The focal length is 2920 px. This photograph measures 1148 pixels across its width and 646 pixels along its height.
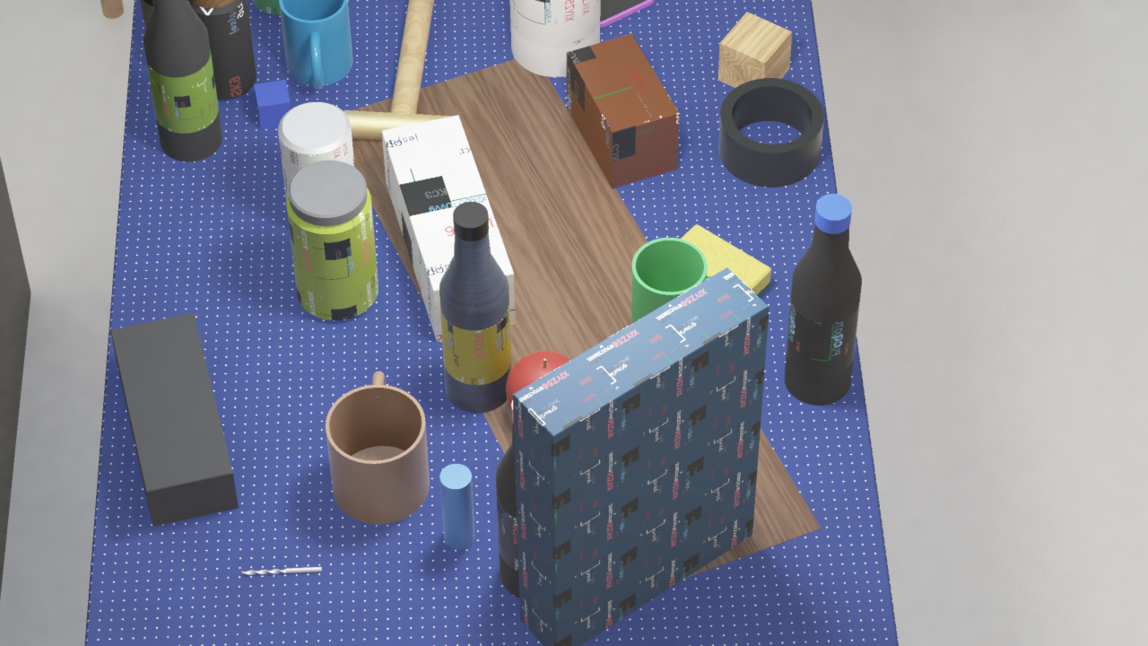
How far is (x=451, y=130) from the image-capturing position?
2720 mm

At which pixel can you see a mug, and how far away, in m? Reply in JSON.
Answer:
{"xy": [317, 40], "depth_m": 2.793}

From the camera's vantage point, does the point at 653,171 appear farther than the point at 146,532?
Yes

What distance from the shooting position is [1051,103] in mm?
3767

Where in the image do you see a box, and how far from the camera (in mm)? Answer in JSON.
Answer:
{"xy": [639, 460], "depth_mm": 2302}

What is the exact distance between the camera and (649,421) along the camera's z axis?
2.273 m

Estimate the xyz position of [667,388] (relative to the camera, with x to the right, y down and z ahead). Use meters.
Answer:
(0.072, 0.051, 2.258)

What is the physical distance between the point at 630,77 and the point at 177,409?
1.798ft

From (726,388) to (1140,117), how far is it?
158.8cm

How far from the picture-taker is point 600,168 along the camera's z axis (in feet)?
9.140

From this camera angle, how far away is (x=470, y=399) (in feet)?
8.483

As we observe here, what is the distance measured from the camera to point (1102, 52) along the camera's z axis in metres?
3.826

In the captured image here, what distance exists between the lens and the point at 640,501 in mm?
2346

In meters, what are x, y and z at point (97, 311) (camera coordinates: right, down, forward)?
(-0.579, -0.014, 3.550)

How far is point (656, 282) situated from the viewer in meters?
2.647

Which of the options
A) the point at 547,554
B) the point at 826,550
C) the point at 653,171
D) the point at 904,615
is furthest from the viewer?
the point at 904,615

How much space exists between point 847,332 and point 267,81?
677 mm

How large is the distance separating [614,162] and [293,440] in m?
0.416

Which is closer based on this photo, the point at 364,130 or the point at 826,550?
the point at 826,550
